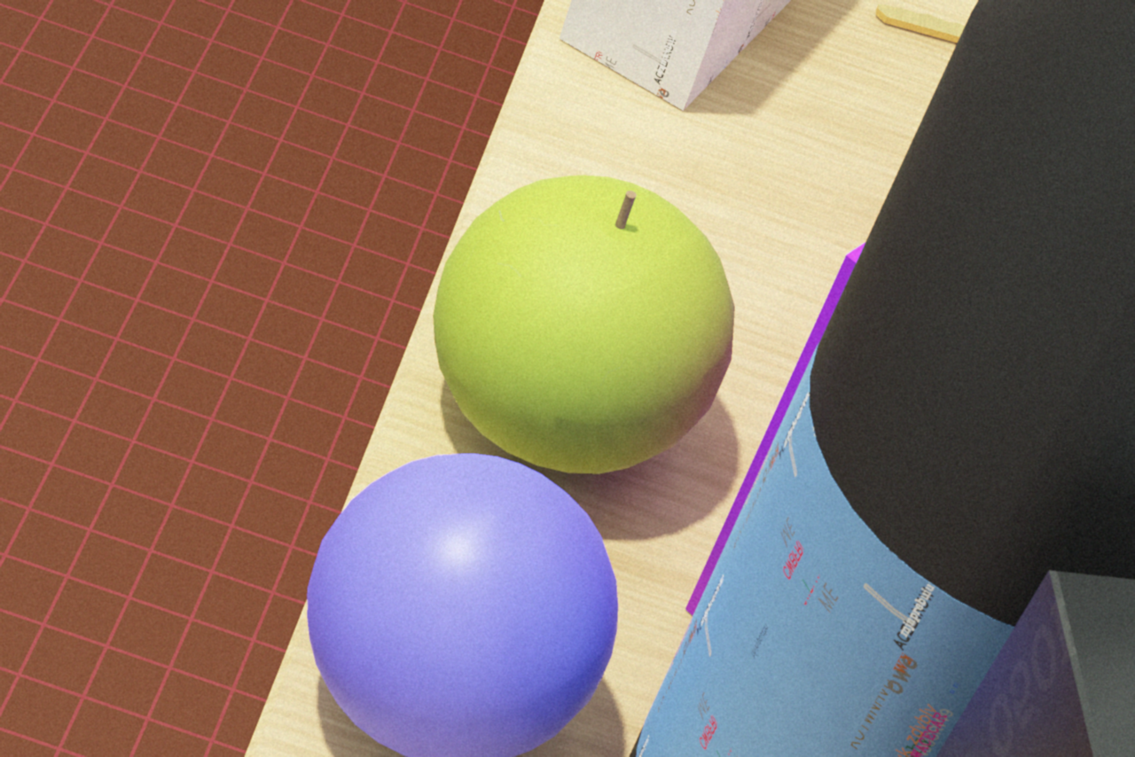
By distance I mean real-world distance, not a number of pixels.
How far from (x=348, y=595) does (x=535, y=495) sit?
0.145ft

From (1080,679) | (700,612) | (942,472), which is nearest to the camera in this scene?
(1080,679)

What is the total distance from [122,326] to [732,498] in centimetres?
133.1

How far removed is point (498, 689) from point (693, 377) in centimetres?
10.7

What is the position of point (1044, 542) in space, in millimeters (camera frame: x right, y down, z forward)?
(76, 26, 415)

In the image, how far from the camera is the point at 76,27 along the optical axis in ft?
7.011

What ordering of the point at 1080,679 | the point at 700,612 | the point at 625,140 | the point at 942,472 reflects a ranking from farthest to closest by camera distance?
the point at 625,140 > the point at 700,612 > the point at 942,472 > the point at 1080,679

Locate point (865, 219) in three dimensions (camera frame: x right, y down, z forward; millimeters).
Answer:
(84, -45, 735)

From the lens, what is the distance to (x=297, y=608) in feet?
5.879

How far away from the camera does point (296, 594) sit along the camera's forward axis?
1800 millimetres

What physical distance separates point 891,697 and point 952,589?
3.0 cm

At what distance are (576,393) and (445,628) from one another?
0.088 meters

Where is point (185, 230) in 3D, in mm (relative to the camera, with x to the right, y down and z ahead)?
(-293, -114, 2011)

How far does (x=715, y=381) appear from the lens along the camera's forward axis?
618 mm

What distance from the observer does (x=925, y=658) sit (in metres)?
0.442

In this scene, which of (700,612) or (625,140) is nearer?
(700,612)

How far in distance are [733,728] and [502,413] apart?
142 millimetres

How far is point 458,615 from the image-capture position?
529 mm

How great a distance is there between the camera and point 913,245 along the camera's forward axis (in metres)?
0.413

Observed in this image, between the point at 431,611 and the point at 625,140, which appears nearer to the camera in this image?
the point at 431,611

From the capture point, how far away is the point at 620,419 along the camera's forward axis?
60.3cm

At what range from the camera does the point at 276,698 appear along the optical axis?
1.889ft

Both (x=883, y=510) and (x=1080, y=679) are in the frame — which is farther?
(x=883, y=510)
